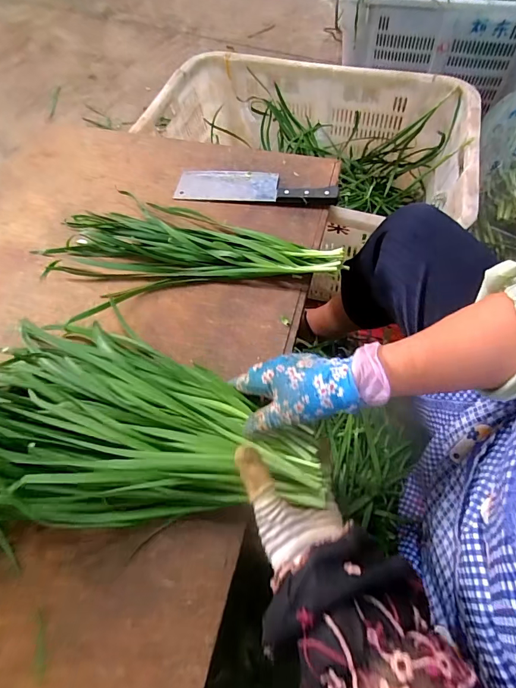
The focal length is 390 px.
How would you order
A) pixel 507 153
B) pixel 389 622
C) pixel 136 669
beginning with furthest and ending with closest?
pixel 507 153
pixel 136 669
pixel 389 622

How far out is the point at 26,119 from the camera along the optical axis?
46.59 inches

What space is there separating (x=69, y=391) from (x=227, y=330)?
189 mm

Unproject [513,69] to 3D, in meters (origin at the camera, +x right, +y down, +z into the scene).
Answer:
(0.708, -0.758, 0.943)

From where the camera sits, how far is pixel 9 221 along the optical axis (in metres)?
0.607

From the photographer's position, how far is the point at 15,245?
0.591 m

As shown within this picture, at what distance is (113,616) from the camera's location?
404mm

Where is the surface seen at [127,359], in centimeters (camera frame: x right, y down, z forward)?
(-15.5, 1.0, 48.3)

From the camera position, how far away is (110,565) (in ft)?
1.381

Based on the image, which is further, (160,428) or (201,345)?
(201,345)

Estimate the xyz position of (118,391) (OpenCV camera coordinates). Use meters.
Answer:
(-0.150, 0.043, 0.446)

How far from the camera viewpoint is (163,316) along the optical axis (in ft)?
1.730

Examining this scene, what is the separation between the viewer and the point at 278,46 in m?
1.365

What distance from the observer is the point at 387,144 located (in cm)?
87.6

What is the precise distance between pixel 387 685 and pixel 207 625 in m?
0.170

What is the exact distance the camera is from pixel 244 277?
0.533 meters

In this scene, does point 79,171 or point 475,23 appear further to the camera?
point 475,23

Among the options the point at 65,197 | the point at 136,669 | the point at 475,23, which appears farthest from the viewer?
the point at 475,23

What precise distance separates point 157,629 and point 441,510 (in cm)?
28.5

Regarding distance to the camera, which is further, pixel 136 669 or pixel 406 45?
pixel 406 45

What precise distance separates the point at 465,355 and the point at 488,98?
43.98 inches

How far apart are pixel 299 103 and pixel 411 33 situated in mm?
440

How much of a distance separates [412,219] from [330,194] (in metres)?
0.147
